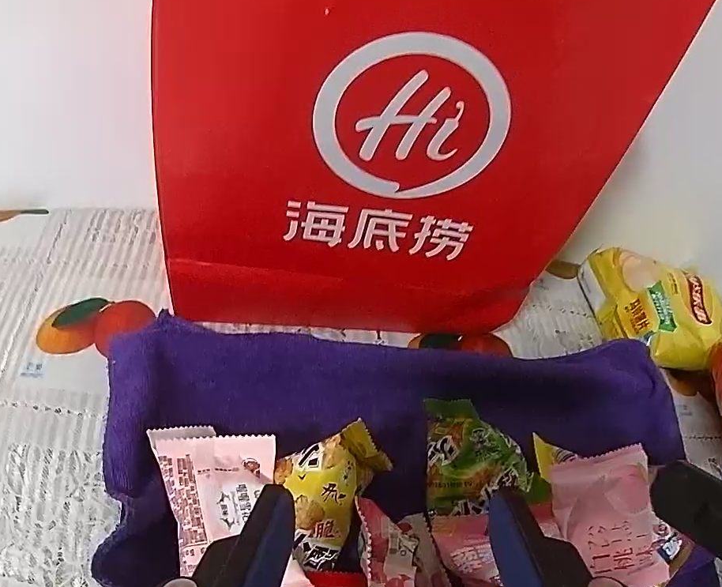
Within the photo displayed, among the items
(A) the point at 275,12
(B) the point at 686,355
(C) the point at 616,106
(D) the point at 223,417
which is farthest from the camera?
(B) the point at 686,355

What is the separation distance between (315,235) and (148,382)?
0.110 m

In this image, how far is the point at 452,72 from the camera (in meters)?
0.180

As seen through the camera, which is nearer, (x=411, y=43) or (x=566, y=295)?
(x=411, y=43)

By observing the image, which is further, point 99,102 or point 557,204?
point 99,102

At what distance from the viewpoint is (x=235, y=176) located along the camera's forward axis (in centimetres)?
21.5

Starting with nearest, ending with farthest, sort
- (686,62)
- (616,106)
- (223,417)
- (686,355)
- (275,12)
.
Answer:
(275,12)
(616,106)
(223,417)
(686,62)
(686,355)

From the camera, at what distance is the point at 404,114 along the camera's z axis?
19.4 centimetres

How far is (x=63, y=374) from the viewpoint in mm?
246

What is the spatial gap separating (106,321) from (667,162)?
0.447 meters

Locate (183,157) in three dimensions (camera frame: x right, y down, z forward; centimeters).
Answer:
(-8.0, -6.4, 20.6)

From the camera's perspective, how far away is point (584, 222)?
40.0 centimetres

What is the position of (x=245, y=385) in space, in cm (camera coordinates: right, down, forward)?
(-6.0, 4.7, 24.4)

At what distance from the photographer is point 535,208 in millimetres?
239

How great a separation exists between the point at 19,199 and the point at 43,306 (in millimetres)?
123

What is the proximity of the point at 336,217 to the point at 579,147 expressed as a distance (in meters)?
0.123

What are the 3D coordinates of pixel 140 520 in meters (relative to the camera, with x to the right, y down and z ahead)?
(-0.092, 0.088, 0.168)

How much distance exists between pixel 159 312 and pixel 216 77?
0.515 ft

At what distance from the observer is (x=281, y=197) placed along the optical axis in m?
0.226

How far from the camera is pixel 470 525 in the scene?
187 mm

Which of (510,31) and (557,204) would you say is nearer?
(510,31)

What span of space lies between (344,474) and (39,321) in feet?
0.743

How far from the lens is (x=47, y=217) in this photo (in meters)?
0.326
